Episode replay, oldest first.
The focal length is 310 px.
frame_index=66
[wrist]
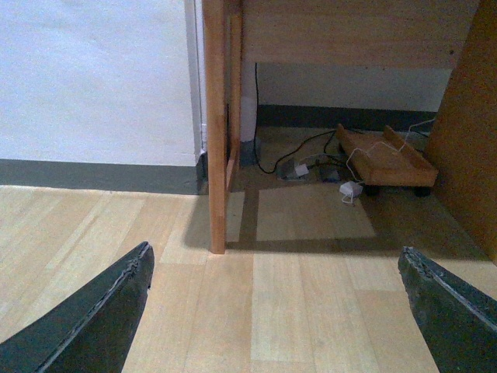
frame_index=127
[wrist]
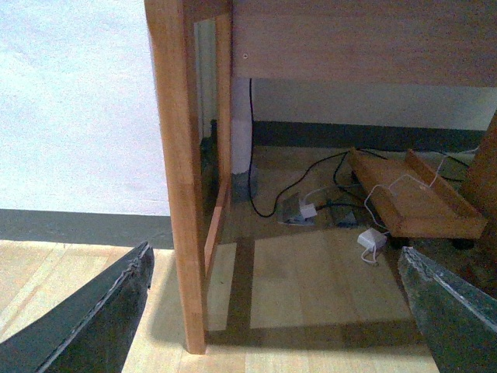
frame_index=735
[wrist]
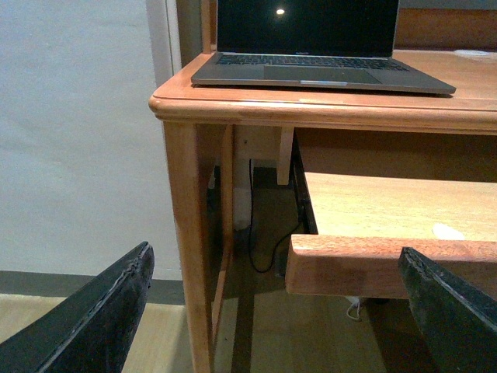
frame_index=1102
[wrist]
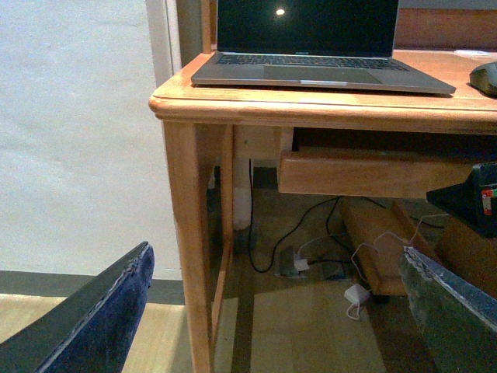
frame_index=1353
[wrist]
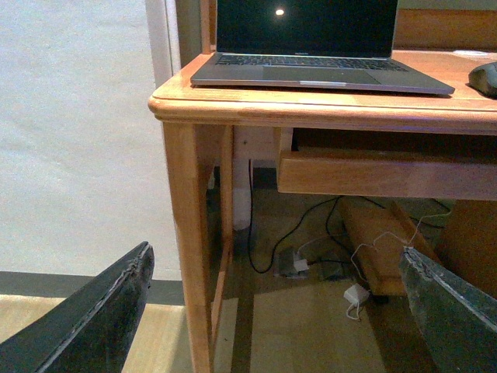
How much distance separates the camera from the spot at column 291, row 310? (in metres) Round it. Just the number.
0.99
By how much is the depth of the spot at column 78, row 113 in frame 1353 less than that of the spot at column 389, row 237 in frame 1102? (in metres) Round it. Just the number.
0.51
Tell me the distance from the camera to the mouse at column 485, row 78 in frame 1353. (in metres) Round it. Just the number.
0.37
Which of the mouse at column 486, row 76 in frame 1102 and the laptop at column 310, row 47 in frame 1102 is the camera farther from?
laptop
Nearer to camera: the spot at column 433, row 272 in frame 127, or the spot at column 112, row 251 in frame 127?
spot at column 433, row 272 in frame 127
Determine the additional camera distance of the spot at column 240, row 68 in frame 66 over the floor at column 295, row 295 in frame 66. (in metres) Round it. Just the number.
0.26
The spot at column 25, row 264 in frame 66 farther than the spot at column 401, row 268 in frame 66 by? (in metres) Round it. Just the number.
0.67
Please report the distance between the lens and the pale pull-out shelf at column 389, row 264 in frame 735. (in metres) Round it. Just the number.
0.22
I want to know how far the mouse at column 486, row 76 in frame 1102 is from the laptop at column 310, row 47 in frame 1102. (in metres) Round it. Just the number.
0.26
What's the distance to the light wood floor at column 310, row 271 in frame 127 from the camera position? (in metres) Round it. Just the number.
0.78
